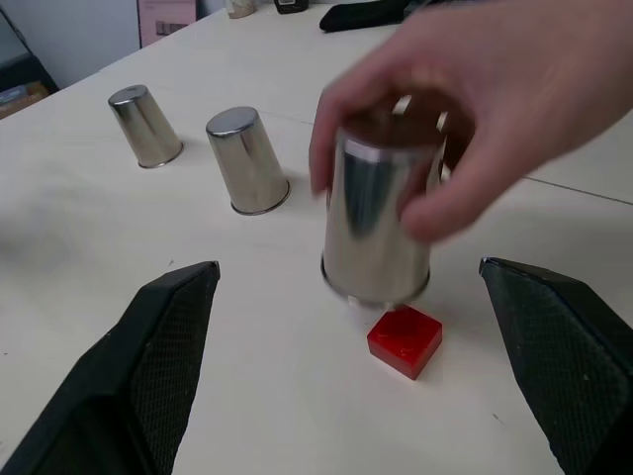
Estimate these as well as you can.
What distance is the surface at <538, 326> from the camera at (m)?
The surface at <538, 326> is at a depth of 0.078 meters.
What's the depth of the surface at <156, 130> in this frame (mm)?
Measured from the camera, the surface at <156, 130> is 435 millimeters away.
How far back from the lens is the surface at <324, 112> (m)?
In camera coordinates, the surface at <324, 112> has a depth of 0.171 meters.
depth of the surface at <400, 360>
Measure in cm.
Looking through the camera, the surface at <400, 360> is about 21.0 centimeters away.
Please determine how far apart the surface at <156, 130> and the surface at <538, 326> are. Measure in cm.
The distance of the surface at <156, 130> from the surface at <538, 326> is about 44.2 centimeters.
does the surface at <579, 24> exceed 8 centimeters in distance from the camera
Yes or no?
yes
